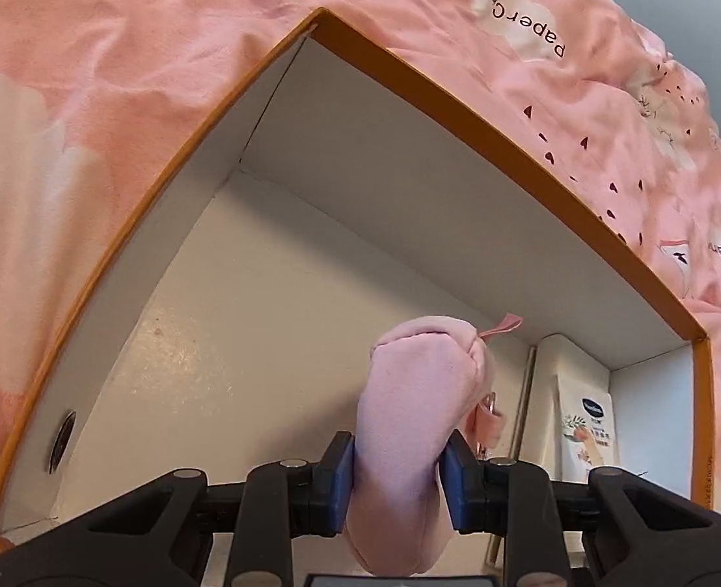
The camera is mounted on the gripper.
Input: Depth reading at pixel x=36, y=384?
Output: Roughly 3.4 inches
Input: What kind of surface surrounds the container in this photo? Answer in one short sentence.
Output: It is surrounded by soft pink printed fabric that looks like bedding.
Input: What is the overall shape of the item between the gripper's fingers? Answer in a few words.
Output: Elongated with rounded ends
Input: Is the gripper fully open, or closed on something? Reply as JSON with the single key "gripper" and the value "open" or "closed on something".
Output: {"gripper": "closed on something"}
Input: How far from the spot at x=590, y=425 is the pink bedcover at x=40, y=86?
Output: Roughly 14.2 inches
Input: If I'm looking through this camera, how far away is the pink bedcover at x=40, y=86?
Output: Roughly 7.0 inches
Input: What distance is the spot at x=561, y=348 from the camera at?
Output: Roughly 12.0 inches
